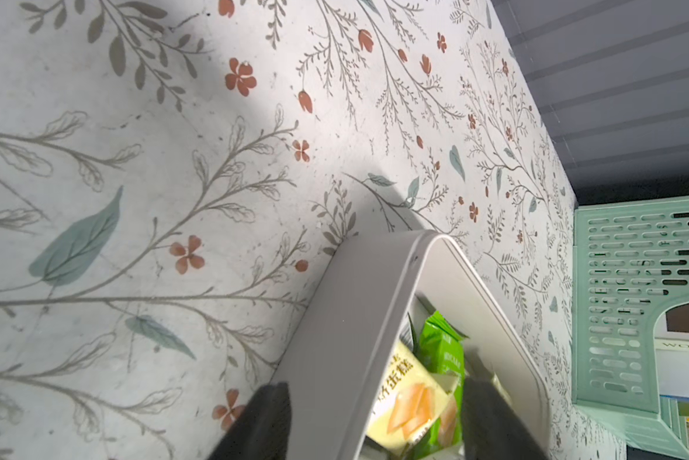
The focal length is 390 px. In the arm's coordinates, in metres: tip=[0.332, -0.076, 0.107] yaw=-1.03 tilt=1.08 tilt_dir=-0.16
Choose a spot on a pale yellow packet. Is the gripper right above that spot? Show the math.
Pale yellow packet: pixel (412, 400)
Going straight down, the gripper lands at: (187, 363)
Gap right in the image ≈ 0.099 m
Gap up in the image ≈ -0.023 m
Image right, in the arm's axes = (cos(yaw), sin(yaw)) = (cos(-1.03), sin(-1.03)) = (0.515, -0.857)
Image up, in the arm's axes = (-sin(yaw), cos(yaw)) = (0.857, 0.515)
Move = gap right × image right + gap up × image up = 0.099 × (0.515, -0.857) + (-0.023) × (0.857, 0.515) = (0.031, -0.097) m
Target = tip + move = (0.332, -0.076) + (0.031, -0.097) = (0.363, -0.173) m
Length of the move = √(0.031² + (-0.097)²) = 0.102 m
Lined up (within 0.02 m)? 0.102 ≥ 0.02, so no
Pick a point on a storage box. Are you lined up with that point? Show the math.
Storage box: pixel (388, 268)
Going straight down, the gripper lands at: (187, 363)
Gap right in the image ≈ 0.070 m
Gap up in the image ≈ 0.035 m
Image right, in the arm's axes = (cos(yaw), sin(yaw)) = (cos(-1.03), sin(-1.03)) = (0.515, -0.857)
Image up, in the arm's axes = (-sin(yaw), cos(yaw)) = (0.857, 0.515)
Move = gap right × image right + gap up × image up = 0.070 × (0.515, -0.857) + 0.035 × (0.857, 0.515) = (0.066, -0.042) m
Target = tip + move = (0.332, -0.076) + (0.066, -0.042) = (0.398, -0.118) m
Length of the move = √(0.066² + (-0.042)²) = 0.078 m
Lined up (within 0.02 m)? 0.078 ≥ 0.02, so no
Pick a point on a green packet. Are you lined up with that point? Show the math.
Green packet: pixel (439, 353)
Going straight down, the gripper lands at: (187, 363)
Gap right in the image ≈ 0.139 m
Gap up in the image ≈ -0.008 m (measured parallel to the ground, though from here the point appears above the landing spot)
Image right, in the arm's axes = (cos(yaw), sin(yaw)) = (cos(-1.03), sin(-1.03)) = (0.515, -0.857)
Image up, in the arm's axes = (-sin(yaw), cos(yaw)) = (0.857, 0.515)
Move = gap right × image right + gap up × image up = 0.139 × (0.515, -0.857) + (-0.008) × (0.857, 0.515) = (0.065, -0.123) m
Target = tip + move = (0.332, -0.076) + (0.065, -0.123) = (0.397, -0.199) m
Length of the move = √(0.065² + (-0.123)²) = 0.139 m
Lined up (within 0.02 m)? 0.139 ≥ 0.02, so no
